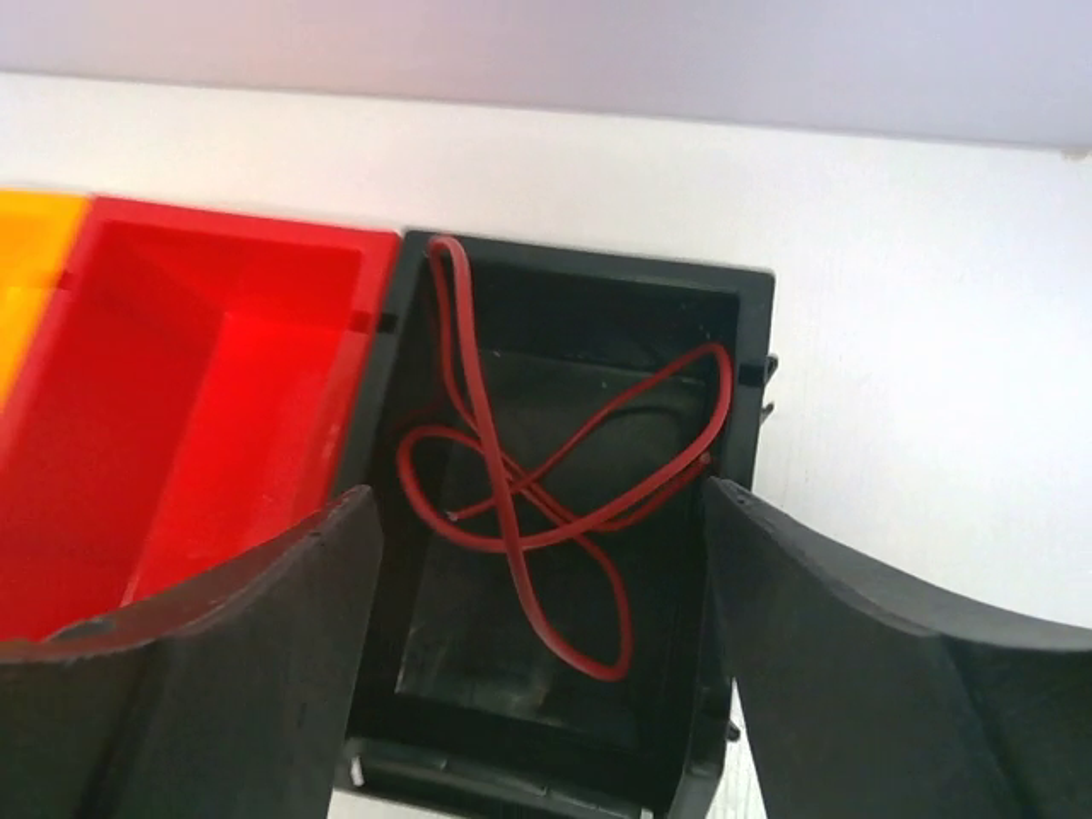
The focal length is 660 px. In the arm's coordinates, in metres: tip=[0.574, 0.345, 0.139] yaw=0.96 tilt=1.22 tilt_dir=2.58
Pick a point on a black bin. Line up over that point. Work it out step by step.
Black bin: at (471, 720)
Spot straight below the gripper: (578, 559)
Offset right in the image ~ -0.041 m
Offset up in the image ~ -0.059 m
Image right, in the arm's axes = (cos(yaw), sin(yaw)) = (cos(0.96), sin(0.96)) = (0.574, 0.819)
Image up, in the arm's axes = (-sin(yaw), cos(yaw)) = (-0.819, 0.574)
Move = offset right * image right + offset up * image up = -0.041 * (0.574, 0.819) + (-0.059) * (-0.819, 0.574) = (0.025, -0.067) m
Target = tip + move = (0.574, 0.345) + (0.025, -0.067) = (0.599, 0.278) m
Length of the move = sqrt(0.025**2 + (-0.067)**2) = 0.072 m
Already lined up (within 0.02 m)? 0.072 >= 0.02, so no
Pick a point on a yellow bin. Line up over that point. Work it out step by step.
Yellow bin: at (40, 222)
Spot straight below the gripper: (578, 559)
Offset right in the image ~ -0.191 m
Offset up in the image ~ 0.114 m
Image right, in the arm's axes = (cos(yaw), sin(yaw)) = (cos(0.96), sin(0.96)) = (0.574, 0.819)
Image up, in the arm's axes = (-sin(yaw), cos(yaw)) = (-0.819, 0.574)
Move = offset right * image right + offset up * image up = -0.191 * (0.574, 0.819) + 0.114 * (-0.819, 0.574) = (-0.203, -0.091) m
Target = tip + move = (0.574, 0.345) + (-0.203, -0.091) = (0.371, 0.254) m
Length of the move = sqrt((-0.203)**2 + (-0.091)**2) = 0.222 m
Already lined up (within 0.02 m)? 0.222 >= 0.02, so no
